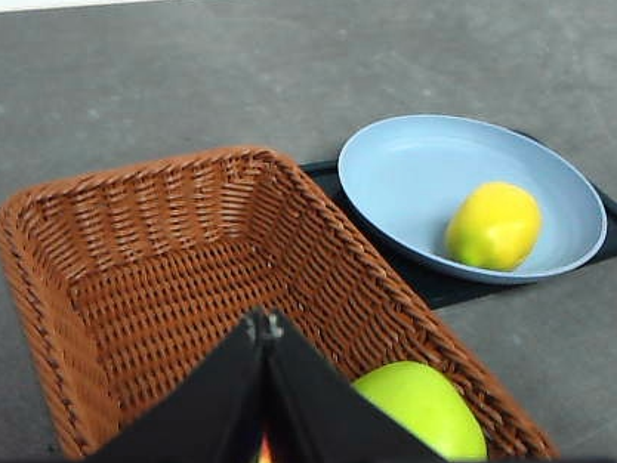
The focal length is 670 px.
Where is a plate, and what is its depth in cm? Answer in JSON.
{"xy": [409, 169], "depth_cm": 56.8}
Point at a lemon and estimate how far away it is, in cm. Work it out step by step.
Pixel: (491, 232)
Edges: (458, 209), (533, 246)
Size in the image = sqrt((533 - 458)^2 + (246 - 209)^2) = 84 px
Physical size ≈ 5.4 cm
Distance from the camera = focal length * physical size / size in the image = 670 * 5.4 / 84 = 43.1 cm
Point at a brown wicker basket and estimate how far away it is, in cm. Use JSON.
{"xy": [136, 262], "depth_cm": 44.0}
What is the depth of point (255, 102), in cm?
63.7
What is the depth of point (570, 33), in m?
0.851
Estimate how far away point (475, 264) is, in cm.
44.4
